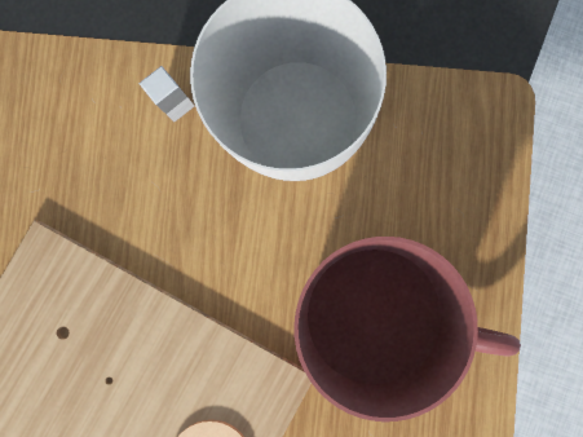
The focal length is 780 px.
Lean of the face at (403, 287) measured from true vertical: 90 degrees
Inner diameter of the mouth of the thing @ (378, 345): 83 millimeters
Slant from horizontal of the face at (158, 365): 0 degrees
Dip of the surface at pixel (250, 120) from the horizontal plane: 0 degrees
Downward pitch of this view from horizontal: 85 degrees
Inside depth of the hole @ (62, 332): 7 millimeters
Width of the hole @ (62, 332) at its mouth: 8 millimeters
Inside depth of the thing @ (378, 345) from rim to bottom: 97 millimeters
